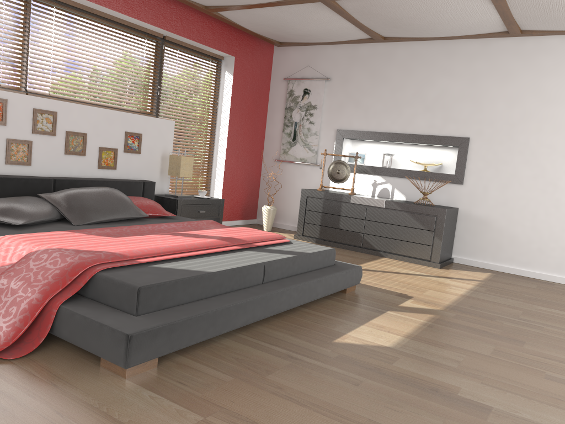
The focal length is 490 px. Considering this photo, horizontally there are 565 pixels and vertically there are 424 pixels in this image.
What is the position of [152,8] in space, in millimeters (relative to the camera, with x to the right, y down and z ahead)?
(-1290, -2016, 4838)

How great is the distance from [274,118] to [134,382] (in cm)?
516

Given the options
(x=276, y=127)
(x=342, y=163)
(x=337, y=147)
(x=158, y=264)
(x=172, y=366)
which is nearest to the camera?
(x=172, y=366)

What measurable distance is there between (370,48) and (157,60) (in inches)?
98.4

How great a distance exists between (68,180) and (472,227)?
13.3 ft

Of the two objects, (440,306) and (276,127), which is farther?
(276,127)

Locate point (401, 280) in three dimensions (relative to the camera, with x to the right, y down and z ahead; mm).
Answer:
(1017, 588, 4186)

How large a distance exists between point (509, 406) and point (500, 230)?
3.46 metres

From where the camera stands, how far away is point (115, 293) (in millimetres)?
2136

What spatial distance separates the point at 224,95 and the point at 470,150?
2981 mm

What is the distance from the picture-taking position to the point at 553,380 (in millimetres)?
2351

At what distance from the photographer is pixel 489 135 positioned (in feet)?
17.0

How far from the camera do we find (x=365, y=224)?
5.37 m

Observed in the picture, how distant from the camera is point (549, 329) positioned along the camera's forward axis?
126 inches

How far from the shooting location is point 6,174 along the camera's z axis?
379cm

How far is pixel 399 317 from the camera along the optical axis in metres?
3.11

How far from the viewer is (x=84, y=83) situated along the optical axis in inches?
181

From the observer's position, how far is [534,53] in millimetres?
4922

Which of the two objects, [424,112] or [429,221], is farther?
[424,112]

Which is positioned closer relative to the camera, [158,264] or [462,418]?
[462,418]

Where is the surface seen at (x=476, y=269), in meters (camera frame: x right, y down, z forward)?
(2.02, 0.60, 5.11)

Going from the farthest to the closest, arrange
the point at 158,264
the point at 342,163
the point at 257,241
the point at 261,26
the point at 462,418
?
1. the point at 342,163
2. the point at 261,26
3. the point at 257,241
4. the point at 158,264
5. the point at 462,418

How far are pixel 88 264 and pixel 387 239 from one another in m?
3.60
